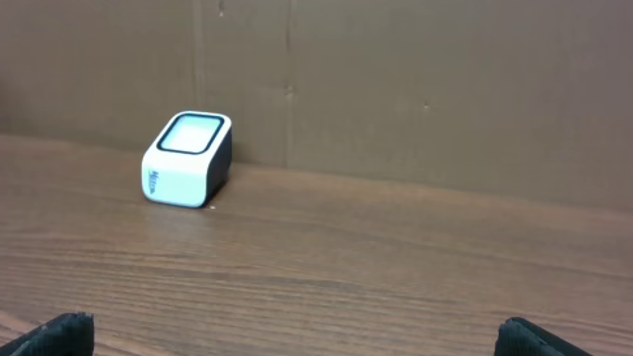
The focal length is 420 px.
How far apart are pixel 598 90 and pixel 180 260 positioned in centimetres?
53.1

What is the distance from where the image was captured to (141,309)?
1.173 ft

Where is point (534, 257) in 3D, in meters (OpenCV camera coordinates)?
(0.235, 0.086, 0.466)

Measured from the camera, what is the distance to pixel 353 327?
354 mm

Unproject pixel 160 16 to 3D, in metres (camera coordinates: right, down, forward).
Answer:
(-0.228, -0.236, 0.607)

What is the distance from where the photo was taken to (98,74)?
66.7 centimetres

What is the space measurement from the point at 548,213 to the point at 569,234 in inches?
2.01

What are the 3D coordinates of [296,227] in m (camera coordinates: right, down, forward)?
(-0.024, 0.058, 0.498)

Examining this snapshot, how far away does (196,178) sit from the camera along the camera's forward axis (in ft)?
1.660

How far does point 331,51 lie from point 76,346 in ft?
1.764

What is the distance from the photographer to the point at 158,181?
0.517 m

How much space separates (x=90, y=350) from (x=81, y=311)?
1.012 ft

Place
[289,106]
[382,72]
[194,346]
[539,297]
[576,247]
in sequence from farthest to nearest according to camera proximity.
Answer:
1. [289,106]
2. [382,72]
3. [576,247]
4. [539,297]
5. [194,346]

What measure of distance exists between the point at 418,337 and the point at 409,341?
10mm

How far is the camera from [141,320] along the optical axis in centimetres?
34.6

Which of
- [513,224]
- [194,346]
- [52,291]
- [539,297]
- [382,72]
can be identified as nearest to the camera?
[194,346]

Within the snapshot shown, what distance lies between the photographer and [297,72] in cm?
59.8

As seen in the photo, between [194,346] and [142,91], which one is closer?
[194,346]

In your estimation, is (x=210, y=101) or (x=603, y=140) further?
(x=210, y=101)

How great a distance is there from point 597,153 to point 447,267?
0.937 ft

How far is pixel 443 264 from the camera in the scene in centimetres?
44.5

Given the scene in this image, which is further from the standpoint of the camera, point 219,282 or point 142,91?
point 142,91

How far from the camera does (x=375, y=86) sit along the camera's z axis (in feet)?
1.915
